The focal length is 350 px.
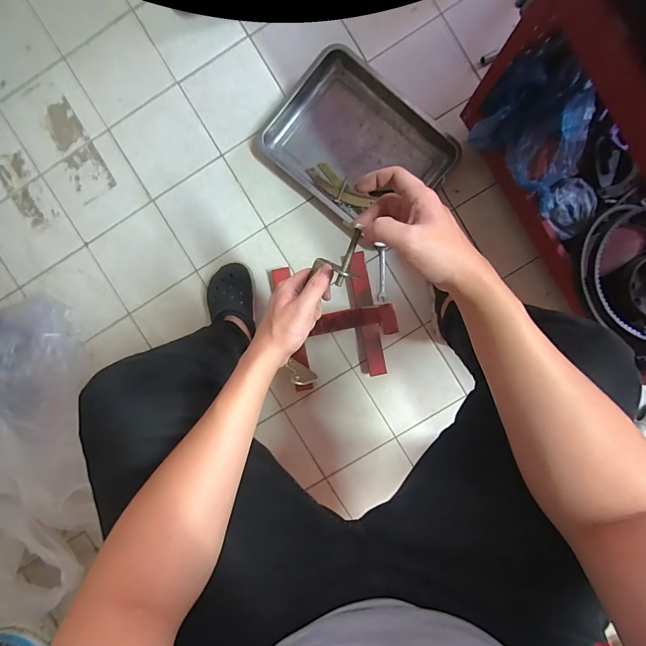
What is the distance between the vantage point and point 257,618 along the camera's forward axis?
1.044ft

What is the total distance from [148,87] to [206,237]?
1.149 ft

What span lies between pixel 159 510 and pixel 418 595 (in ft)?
0.829

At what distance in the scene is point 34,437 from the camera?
2.320 ft

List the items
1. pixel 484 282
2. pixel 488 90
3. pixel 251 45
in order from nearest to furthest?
pixel 484 282 → pixel 488 90 → pixel 251 45

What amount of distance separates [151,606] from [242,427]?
0.464 ft

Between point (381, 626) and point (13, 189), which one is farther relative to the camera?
point (13, 189)

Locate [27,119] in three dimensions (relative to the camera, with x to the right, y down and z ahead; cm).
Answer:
(-68.3, -47.0, 80.6)

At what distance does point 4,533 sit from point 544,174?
1.188 metres

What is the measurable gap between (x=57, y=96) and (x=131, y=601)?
1.029 meters

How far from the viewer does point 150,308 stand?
0.849 metres

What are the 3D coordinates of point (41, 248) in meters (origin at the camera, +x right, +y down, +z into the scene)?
(-0.671, -0.177, 0.831)

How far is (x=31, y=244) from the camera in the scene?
2.723 ft

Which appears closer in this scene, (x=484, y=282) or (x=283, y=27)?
(x=484, y=282)

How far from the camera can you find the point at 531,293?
0.797m

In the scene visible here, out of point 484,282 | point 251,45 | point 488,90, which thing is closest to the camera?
point 484,282

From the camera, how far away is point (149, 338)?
0.856 metres

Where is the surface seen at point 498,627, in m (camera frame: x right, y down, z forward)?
(0.153, 0.266, 0.305)

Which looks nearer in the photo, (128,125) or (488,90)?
(488,90)

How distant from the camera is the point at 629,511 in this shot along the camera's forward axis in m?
0.248

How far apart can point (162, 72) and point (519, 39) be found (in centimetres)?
72.0

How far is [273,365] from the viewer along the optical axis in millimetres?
358

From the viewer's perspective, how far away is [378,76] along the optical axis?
29.69 inches
